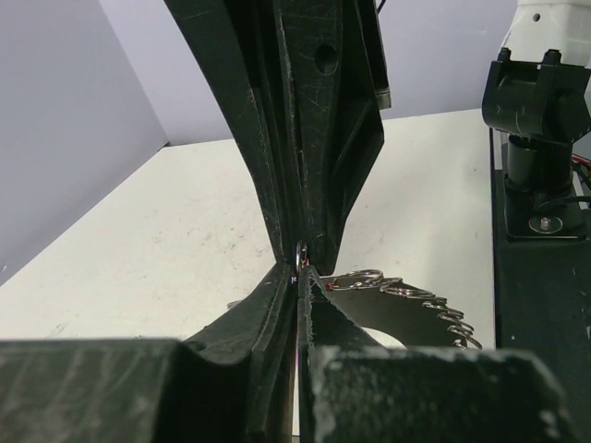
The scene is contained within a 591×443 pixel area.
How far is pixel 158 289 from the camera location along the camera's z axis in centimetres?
50.7

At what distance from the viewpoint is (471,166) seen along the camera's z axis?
52.8cm

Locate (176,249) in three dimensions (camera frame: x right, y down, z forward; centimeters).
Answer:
(-16.7, 4.0, 57.0)

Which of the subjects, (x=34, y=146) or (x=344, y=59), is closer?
(x=344, y=59)

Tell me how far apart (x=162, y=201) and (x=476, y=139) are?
52.4 cm

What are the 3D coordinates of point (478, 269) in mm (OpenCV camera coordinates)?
(180, 47, 383)

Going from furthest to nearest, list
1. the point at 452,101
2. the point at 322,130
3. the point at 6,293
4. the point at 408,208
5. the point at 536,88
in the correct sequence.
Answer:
1. the point at 452,101
2. the point at 6,293
3. the point at 408,208
4. the point at 536,88
5. the point at 322,130

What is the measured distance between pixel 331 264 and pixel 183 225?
1.648ft

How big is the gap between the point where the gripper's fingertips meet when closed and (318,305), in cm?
5.0

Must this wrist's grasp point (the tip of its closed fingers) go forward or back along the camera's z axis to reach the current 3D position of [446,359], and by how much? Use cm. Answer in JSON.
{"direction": "back", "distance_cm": 11.7}

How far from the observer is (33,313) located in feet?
1.796

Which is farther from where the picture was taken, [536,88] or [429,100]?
[429,100]

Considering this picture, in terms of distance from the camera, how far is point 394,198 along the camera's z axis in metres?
0.517

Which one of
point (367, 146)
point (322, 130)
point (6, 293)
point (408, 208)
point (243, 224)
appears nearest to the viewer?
point (322, 130)

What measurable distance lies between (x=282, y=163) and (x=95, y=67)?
841mm

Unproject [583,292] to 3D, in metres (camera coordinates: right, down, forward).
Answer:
(0.244, 0.060, 0.325)

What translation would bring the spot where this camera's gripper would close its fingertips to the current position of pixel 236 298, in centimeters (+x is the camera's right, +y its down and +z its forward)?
(-6.6, 6.8, 30.2)

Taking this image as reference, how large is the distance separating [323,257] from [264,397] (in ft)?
0.279

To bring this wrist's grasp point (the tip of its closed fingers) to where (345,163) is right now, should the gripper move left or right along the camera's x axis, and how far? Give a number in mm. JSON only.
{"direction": "right", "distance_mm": 21}

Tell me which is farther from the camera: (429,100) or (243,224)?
(429,100)

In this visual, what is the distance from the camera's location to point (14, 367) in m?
0.033

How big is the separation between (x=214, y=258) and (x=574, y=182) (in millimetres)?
443

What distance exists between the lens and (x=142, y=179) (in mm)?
829

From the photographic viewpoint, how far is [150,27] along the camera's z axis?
835 millimetres

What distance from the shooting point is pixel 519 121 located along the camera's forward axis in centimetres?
37.4

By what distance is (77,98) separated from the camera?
2.613ft

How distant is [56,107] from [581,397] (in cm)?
87.8
